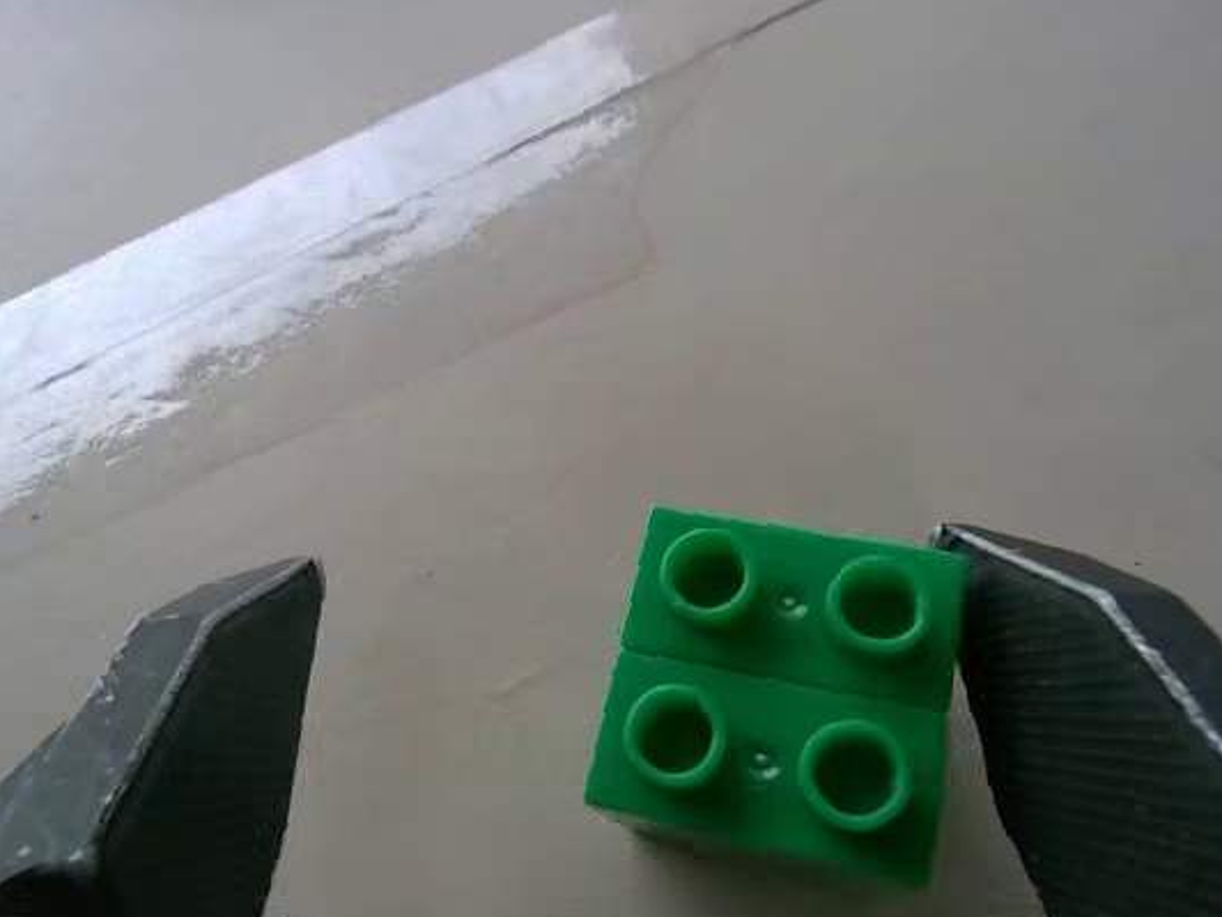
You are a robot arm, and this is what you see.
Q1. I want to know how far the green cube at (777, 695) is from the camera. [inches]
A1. The green cube at (777, 695) sits about 3.4 in away.

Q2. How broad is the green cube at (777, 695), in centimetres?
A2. Maybe 3.1 cm.

